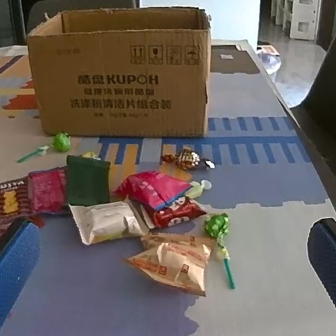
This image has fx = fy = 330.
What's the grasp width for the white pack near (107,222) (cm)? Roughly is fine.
Close to 3 centimeters.
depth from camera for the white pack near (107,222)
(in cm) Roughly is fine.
Depth: 28 centimeters.
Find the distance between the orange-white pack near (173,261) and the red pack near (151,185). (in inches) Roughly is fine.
Close to 4 inches.
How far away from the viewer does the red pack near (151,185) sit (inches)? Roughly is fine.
12 inches or so.
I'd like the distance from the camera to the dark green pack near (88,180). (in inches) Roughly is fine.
14 inches or so.
